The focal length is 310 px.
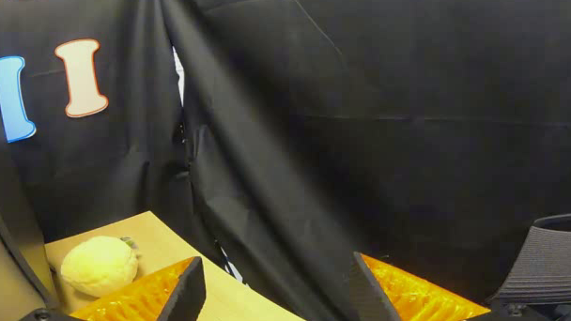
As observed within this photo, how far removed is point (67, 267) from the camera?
0.444 meters

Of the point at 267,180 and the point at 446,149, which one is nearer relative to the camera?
the point at 446,149

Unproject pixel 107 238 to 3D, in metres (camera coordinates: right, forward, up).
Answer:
(-0.385, 0.552, -0.204)

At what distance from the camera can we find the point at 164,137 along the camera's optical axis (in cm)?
102.4

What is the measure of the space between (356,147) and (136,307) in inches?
24.95

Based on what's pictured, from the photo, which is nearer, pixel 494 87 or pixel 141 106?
pixel 494 87

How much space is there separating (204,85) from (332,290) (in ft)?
2.724

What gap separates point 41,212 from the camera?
2.361 feet

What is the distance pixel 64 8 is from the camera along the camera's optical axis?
65.5 cm

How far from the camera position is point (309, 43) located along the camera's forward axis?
25.35 inches

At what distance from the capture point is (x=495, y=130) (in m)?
0.476

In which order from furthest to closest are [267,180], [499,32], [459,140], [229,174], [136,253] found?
[229,174], [267,180], [136,253], [459,140], [499,32]

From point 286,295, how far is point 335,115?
68.9 cm

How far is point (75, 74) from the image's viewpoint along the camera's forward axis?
76.0 centimetres

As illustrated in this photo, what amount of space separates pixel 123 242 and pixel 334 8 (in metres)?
0.746

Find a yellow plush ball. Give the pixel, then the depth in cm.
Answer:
(99, 264), 47.0 cm

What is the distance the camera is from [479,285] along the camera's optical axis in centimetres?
58.1

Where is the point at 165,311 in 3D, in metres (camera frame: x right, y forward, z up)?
(-0.044, 0.093, -0.066)
